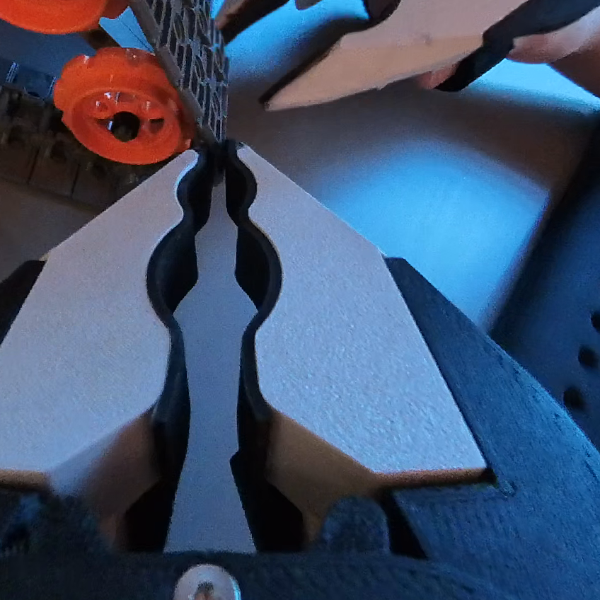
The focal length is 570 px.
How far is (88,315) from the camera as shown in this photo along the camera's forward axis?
0.083 meters

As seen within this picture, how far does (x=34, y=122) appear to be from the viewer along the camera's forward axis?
142 millimetres

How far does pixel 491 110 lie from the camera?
11.61 inches

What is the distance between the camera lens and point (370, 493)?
6.9 centimetres

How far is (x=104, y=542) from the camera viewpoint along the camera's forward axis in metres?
0.061
